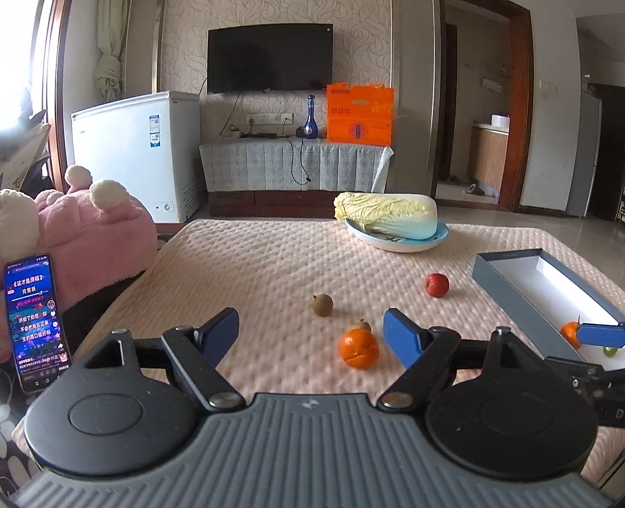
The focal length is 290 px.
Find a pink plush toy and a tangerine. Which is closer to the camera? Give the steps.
Pink plush toy: at (90, 238), depth ≈ 30.3 cm
Tangerine: at (358, 349), depth ≈ 25.6 cm
Compare the depths: 25.6 < 30.3
Answer: tangerine
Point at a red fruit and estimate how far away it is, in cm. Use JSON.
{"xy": [436, 284], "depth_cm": 36.8}
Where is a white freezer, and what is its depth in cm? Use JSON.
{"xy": [136, 152], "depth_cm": 149.1}
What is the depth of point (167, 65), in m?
1.802
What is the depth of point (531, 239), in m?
0.570
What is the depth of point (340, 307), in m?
0.361
